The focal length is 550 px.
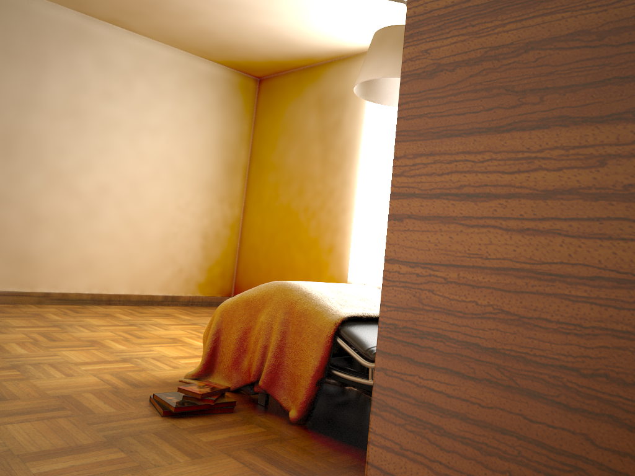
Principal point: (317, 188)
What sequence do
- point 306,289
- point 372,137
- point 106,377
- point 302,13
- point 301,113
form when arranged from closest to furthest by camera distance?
point 306,289 < point 106,377 < point 302,13 < point 372,137 < point 301,113

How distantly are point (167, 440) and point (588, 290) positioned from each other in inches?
72.1

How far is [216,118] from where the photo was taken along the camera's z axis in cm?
564

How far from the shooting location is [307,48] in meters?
4.96

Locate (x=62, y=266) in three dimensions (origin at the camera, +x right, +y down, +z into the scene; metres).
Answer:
(-2.13, 0.65, 4.58)

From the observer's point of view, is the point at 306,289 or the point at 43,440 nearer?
the point at 43,440

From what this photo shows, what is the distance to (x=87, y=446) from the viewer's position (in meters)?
1.63

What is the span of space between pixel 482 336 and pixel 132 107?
17.0 feet

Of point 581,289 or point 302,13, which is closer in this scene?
point 581,289

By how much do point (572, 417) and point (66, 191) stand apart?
494 cm

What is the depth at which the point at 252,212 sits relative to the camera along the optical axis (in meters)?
5.73

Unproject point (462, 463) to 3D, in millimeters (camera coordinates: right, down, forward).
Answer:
(54, 103, 204)

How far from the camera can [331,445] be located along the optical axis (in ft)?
6.10

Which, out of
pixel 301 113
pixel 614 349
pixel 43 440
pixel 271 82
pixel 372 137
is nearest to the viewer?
pixel 614 349

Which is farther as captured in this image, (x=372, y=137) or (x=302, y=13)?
(x=372, y=137)

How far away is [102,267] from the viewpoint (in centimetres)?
480

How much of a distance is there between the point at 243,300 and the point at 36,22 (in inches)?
132

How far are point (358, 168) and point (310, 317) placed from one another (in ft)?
8.91

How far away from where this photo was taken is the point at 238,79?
19.2 ft

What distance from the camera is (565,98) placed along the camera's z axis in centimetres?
20

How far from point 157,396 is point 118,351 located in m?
1.02

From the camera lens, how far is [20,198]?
4359mm

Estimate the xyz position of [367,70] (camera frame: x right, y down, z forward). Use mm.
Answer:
(221, -524, 2422)
